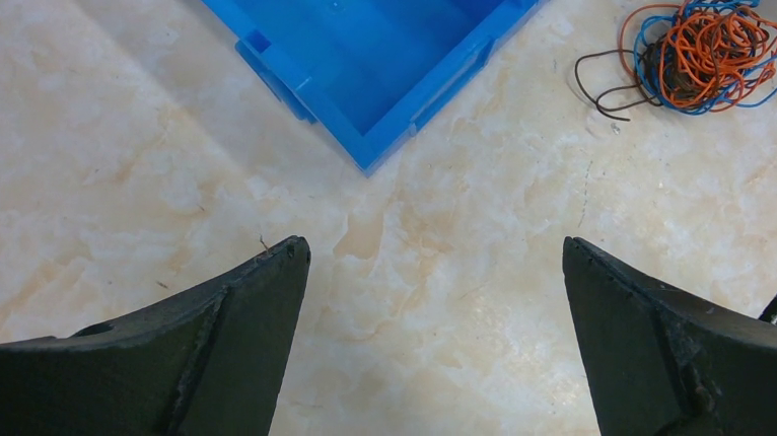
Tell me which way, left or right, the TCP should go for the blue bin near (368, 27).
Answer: left
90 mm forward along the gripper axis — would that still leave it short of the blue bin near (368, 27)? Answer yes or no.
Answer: Yes
